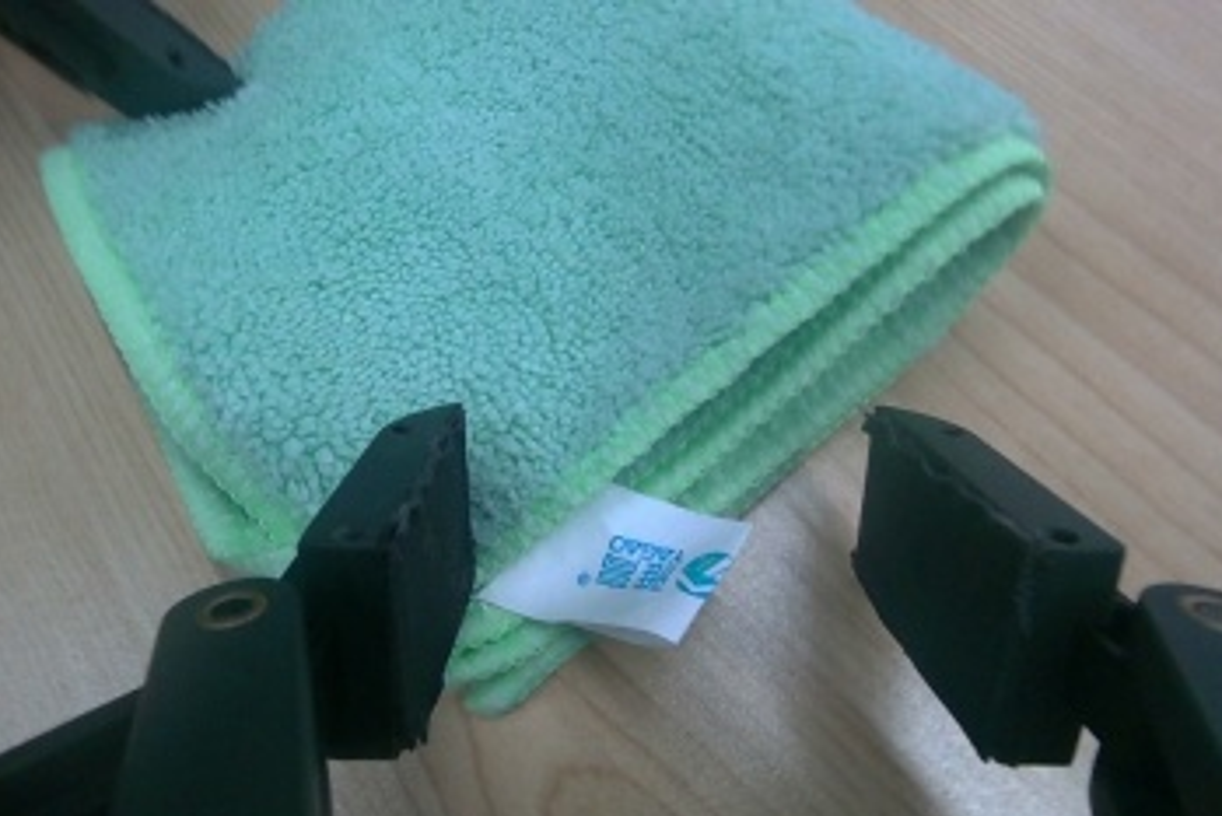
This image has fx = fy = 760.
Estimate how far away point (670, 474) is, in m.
0.092
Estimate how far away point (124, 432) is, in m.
0.128
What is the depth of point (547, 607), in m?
0.094
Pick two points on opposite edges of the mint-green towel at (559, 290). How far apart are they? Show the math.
True size ≈ 13.9 cm
Edge pixels: (92, 290), (975, 290)
Apparent size = 975 - 92 = 883 px
